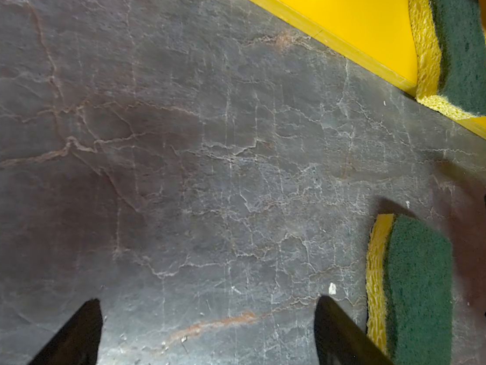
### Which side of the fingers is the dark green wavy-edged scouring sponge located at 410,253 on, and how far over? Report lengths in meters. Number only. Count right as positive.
0.139

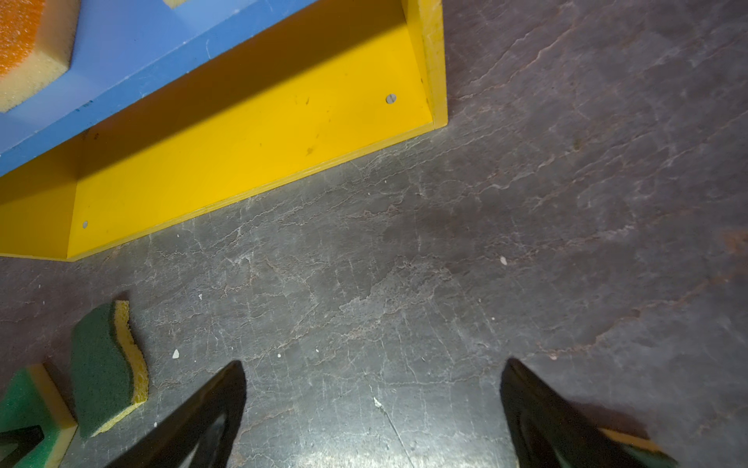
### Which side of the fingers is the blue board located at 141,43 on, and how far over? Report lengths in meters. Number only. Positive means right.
-0.124

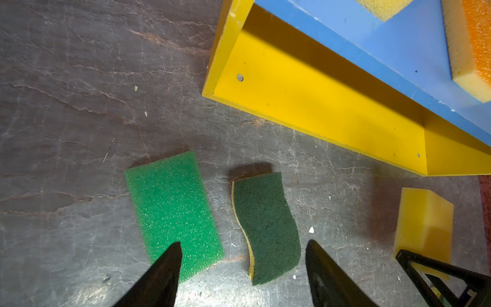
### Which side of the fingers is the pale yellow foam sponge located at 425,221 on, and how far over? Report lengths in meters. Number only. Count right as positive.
0.235

